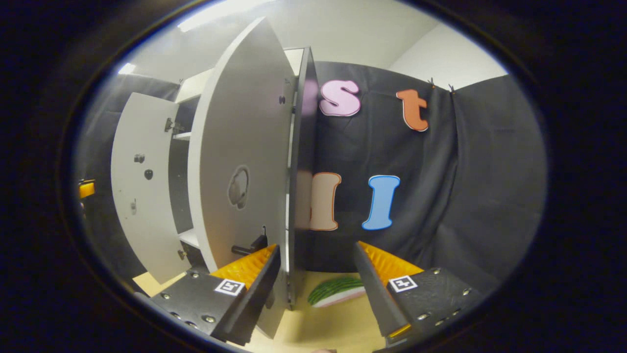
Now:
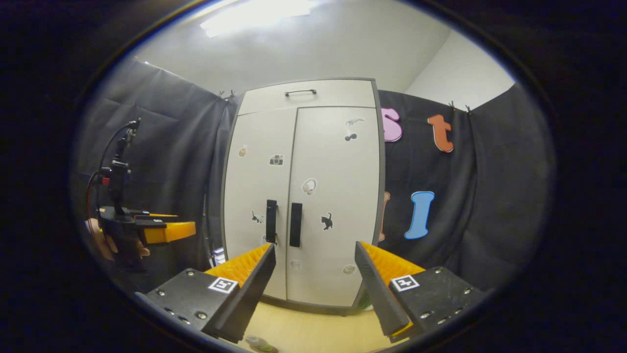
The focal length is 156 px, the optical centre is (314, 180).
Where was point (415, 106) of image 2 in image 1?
[382, 79]
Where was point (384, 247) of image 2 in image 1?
[338, 237]
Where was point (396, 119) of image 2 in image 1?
[354, 92]
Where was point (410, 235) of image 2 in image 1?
[369, 225]
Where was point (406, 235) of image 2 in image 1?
[364, 225]
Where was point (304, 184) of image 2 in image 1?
hidden
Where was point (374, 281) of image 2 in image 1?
on the gripper
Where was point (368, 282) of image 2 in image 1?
on the gripper
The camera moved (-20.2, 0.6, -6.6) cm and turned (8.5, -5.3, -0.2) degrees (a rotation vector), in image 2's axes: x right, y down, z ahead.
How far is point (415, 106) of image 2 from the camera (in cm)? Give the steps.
Same point in image 1: (382, 79)
Lens distortion: too large to triangulate
Depth ~ 70.6 cm
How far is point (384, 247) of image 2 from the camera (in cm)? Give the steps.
Same point in image 1: (338, 237)
Lens distortion: too large to triangulate
Depth ~ 73.0 cm
